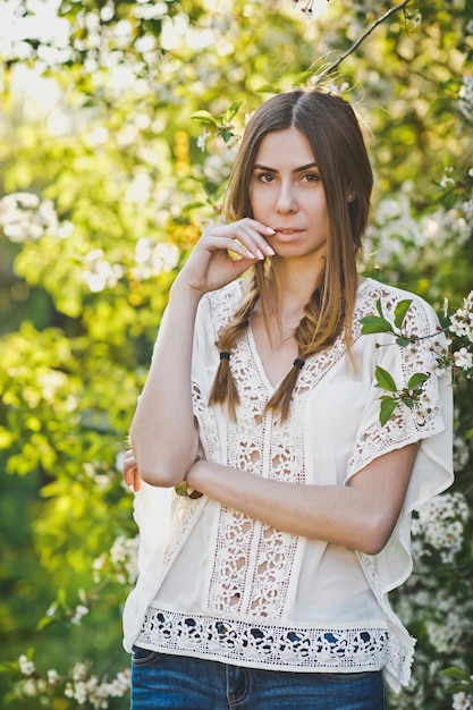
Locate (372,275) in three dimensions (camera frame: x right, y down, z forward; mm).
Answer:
(327, -192, 2381)

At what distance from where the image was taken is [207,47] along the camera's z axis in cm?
334

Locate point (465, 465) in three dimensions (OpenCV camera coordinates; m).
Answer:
(0.60, 0.29, 2.59)

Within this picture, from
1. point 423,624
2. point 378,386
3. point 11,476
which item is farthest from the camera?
point 11,476

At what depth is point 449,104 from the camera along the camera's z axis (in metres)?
2.95

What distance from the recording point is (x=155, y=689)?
1883 mm

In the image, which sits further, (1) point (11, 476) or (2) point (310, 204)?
(1) point (11, 476)

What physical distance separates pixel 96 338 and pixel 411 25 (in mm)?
2008

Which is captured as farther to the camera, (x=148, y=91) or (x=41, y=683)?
(x=148, y=91)

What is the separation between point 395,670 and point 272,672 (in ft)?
0.81

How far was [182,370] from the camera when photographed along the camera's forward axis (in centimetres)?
191

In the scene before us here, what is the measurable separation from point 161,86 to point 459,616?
1910 mm

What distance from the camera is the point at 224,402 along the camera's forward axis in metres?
1.94

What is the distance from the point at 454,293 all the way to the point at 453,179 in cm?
81

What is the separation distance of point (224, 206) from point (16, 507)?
565 cm

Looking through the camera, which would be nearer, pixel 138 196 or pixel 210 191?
pixel 210 191

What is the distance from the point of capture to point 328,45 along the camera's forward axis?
141 inches

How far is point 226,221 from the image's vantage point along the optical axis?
2.41 m

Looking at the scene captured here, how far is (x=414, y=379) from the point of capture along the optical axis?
176cm

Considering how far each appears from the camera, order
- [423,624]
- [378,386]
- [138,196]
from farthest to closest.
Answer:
[138,196] → [423,624] → [378,386]

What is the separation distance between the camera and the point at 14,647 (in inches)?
211

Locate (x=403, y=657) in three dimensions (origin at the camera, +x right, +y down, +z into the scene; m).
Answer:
(0.32, 0.58, 1.89)

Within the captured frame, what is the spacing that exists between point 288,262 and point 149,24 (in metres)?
1.02
